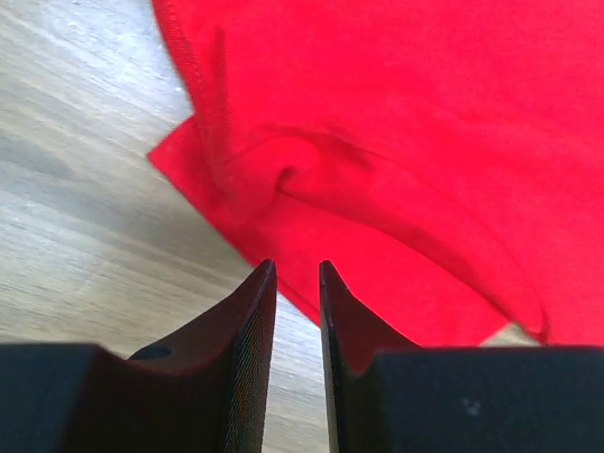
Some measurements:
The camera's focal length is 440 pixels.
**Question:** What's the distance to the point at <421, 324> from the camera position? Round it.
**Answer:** 8 inches.

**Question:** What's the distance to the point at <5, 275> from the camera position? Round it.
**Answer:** 6 inches.

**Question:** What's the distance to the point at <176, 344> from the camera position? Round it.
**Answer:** 3 inches.

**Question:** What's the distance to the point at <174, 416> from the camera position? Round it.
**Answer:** 2 inches.

